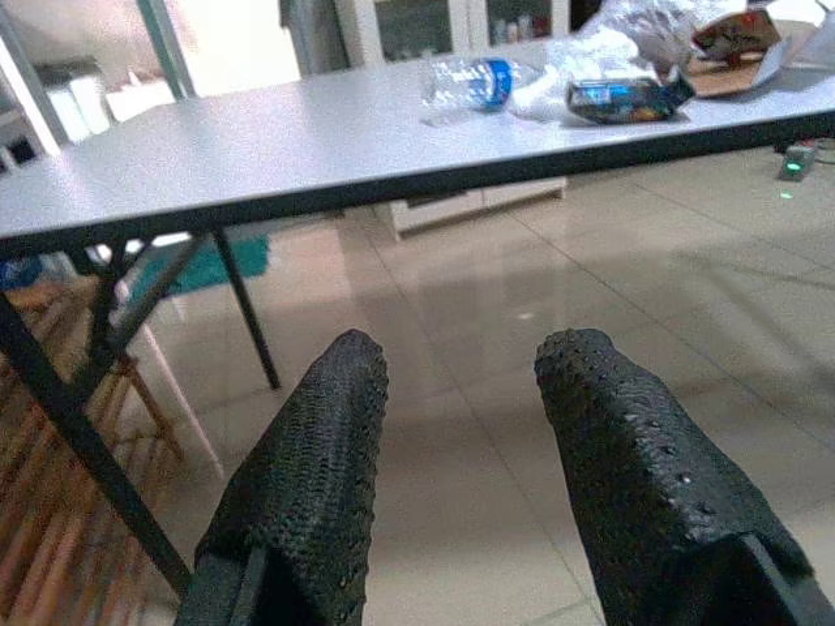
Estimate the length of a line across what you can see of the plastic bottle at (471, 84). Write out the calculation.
Real size: about 11.9 cm
Edges: (423, 96), (536, 70)
Apparent size = sqrt((536 - 423)^2 + (96 - 70)^2) = 116 px
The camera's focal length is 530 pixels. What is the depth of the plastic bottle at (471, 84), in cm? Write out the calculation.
Distance = focal length * real size / apparent size = 530 * 11.9 / 116 = 54.4 cm
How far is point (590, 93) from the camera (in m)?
0.443
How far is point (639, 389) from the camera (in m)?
0.073
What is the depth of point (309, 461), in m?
0.064
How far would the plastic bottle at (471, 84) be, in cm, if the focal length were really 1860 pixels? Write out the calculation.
Distance = focal length * real size / apparent size = 1860 * 11.9 / 116 = 190.8 cm
